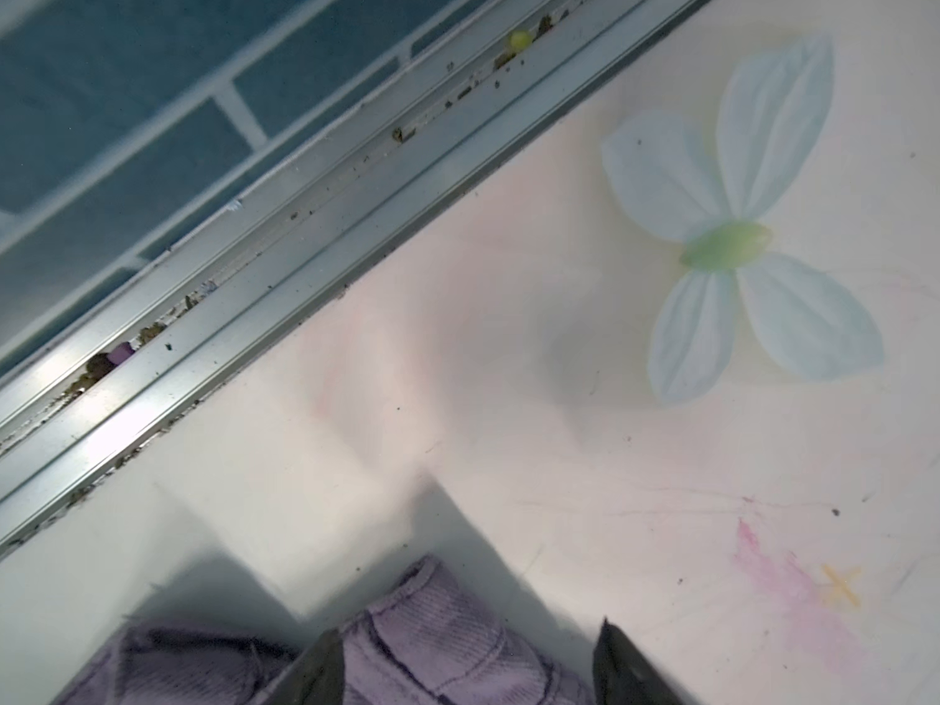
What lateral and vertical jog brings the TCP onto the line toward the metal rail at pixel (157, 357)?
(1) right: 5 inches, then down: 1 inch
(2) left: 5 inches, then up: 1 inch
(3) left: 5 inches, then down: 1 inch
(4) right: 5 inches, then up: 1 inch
(2)
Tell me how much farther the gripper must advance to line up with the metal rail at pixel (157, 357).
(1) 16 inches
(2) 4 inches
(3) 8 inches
(2)
